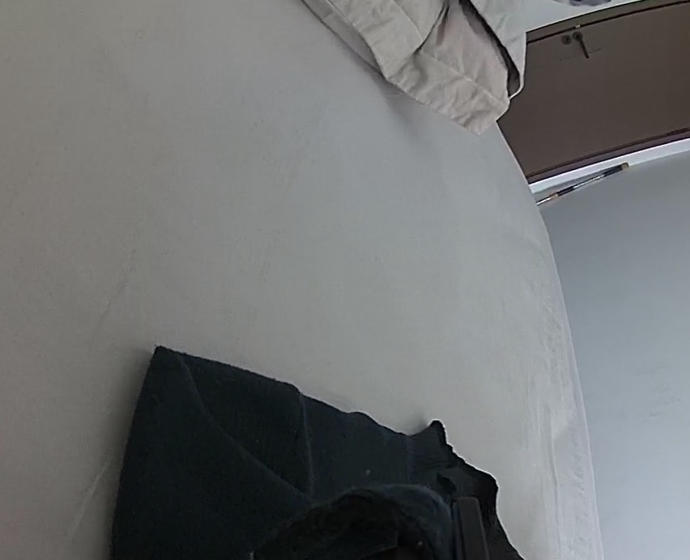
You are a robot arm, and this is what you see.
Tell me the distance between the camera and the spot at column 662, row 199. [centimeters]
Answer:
Approximately 212.8 centimeters
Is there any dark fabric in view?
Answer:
Yes, a piece of dark fabric is in view.
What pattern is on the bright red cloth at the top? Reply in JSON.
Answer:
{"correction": "The cloth at the top is beige, not bright red.", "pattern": "plain"}
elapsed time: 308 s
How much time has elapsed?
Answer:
308 seconds
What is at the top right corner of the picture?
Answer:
It is a brown door with a handle.
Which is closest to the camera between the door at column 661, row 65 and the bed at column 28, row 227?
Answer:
The bed
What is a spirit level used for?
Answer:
A spirit level is used to check whether a surface is level or upright.
